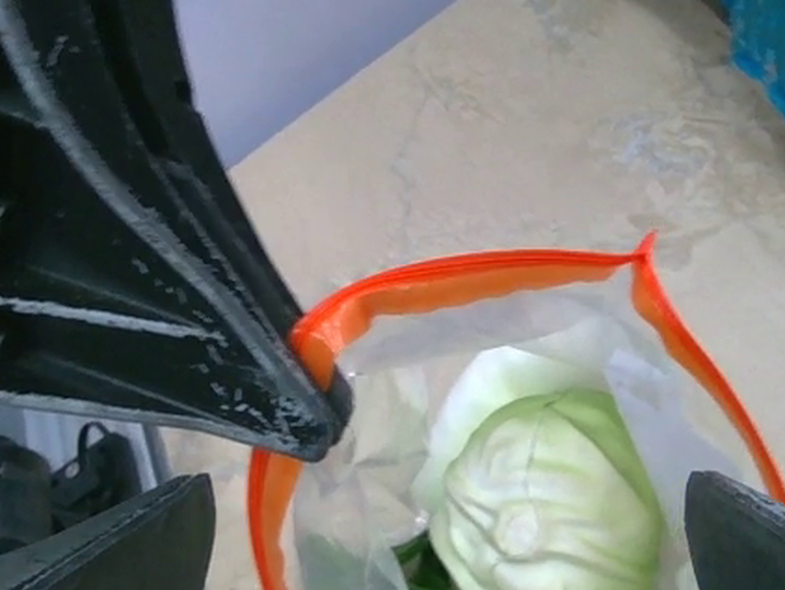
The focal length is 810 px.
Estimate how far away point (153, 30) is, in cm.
16.6
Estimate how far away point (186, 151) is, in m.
0.169
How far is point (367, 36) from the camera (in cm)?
63.3
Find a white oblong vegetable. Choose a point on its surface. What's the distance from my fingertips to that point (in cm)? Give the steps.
Where the fingertips would meet: pixel (442, 488), depth ≈ 14.6 cm
White oblong vegetable: pixel (547, 522), depth ≈ 27.7 cm
Ahead = object depth - fingertip depth = 27.7 - 14.6 = 13.1 cm
Right of the fingertips ≈ 3.4 cm
Down from the fingertips ≈ 4.4 cm
Straight-line distance = √(ahead² + right² + down²) = √(13.1² + 3.4² + 4.4²) = 14.2 cm
